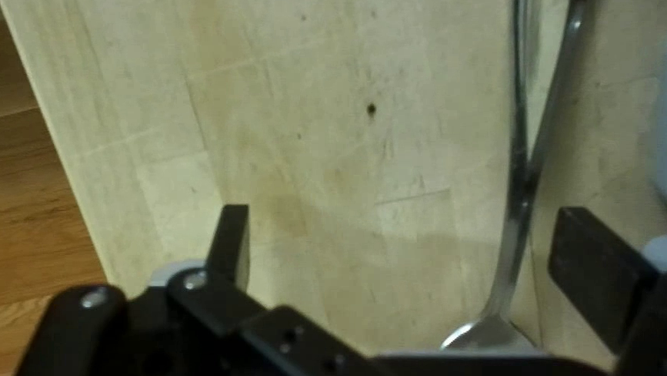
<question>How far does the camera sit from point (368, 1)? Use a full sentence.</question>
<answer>In this image, the depth of point (368, 1) is roughly 6.2 inches.</answer>
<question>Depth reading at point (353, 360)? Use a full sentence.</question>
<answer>Point (353, 360) has a depth from the camera of 3.4 inches.</answer>
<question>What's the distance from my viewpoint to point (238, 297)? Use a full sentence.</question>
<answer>Point (238, 297) sits 4.3 inches from the camera.</answer>
